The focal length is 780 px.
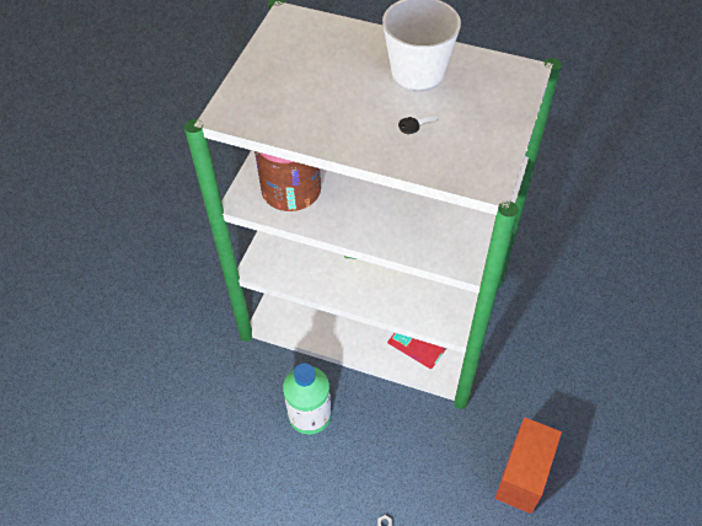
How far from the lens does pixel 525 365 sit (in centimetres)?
123.9

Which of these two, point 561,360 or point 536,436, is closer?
point 536,436

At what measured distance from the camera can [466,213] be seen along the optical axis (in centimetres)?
100.4

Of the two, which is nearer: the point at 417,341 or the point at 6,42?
the point at 417,341

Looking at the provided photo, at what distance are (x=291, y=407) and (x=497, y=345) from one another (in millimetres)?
362

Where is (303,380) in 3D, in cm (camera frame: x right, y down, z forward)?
(-6.6, 16.3, 107.6)

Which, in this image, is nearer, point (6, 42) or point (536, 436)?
point (536, 436)

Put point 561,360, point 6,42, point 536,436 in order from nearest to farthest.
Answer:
1. point 536,436
2. point 561,360
3. point 6,42

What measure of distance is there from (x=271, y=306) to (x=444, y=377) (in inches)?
12.19

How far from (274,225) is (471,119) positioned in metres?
0.286

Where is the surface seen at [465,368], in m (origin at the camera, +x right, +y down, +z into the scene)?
(0.162, 0.149, 1.092)

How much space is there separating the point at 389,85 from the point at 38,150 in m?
0.886

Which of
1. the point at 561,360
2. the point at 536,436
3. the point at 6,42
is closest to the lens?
the point at 536,436

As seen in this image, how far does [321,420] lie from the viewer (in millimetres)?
1154

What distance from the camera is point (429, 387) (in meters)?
1.204

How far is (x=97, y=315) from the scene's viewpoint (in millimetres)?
1305

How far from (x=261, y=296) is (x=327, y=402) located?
266 millimetres

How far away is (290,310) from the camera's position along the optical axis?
4.226 ft

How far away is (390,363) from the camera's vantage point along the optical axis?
1.230m

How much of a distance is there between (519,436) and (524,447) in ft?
0.056

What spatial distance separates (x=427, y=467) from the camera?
3.760ft

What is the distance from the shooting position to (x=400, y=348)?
48.95 inches

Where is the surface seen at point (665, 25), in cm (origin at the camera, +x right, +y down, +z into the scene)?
(70.4, -53.2, 171.6)
